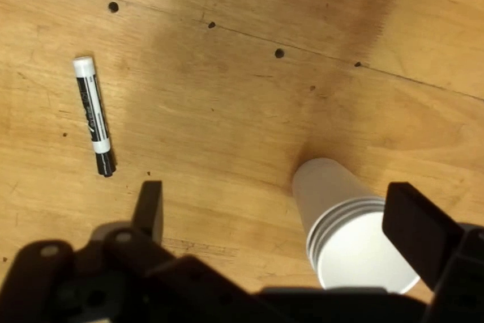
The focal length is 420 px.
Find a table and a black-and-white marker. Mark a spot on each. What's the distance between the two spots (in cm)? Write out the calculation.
Table: at (2, 103), depth ≈ 40.0 cm
Black-and-white marker: at (95, 117), depth ≈ 39.1 cm
Gap in the image plane ≈ 9.3 cm
Depth gap = 40.0 - 39.1 = 0.9 cm
Total distance = √(gap in the image plane² + depth gap²) = √(9.3² + 0.9²) = 9.3 cm
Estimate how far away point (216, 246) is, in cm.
47.0
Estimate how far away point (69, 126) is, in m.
0.411
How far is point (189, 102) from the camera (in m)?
0.407
